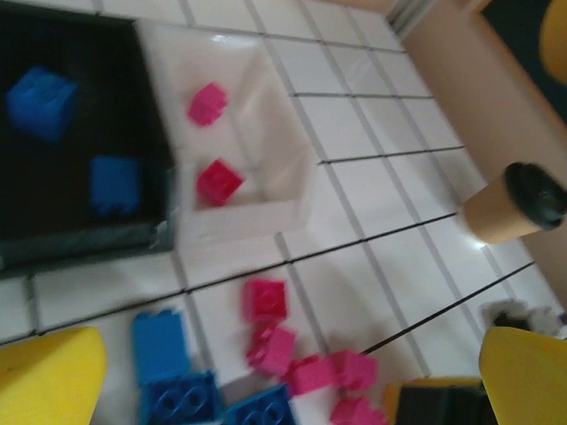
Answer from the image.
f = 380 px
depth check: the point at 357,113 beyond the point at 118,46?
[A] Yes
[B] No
A
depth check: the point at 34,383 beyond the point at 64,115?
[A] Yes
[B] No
B
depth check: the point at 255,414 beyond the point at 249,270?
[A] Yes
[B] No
B
